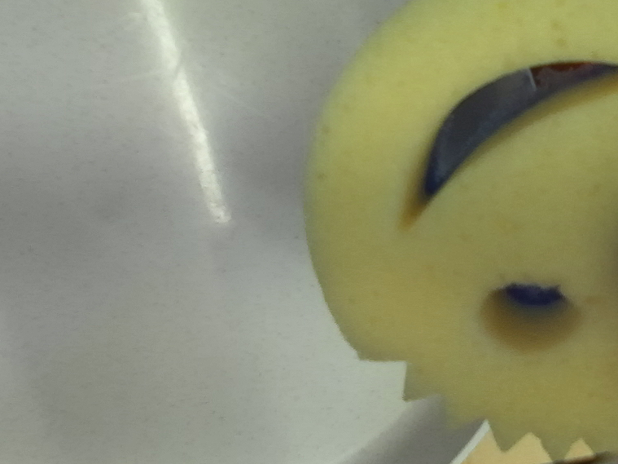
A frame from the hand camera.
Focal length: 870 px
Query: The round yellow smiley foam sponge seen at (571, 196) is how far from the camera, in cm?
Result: 14.5 cm
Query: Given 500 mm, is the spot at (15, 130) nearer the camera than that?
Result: yes
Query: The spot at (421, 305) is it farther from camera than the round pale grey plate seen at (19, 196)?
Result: no
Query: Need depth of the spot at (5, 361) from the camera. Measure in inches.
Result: 11.0 in
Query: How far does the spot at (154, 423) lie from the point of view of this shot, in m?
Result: 0.284 m
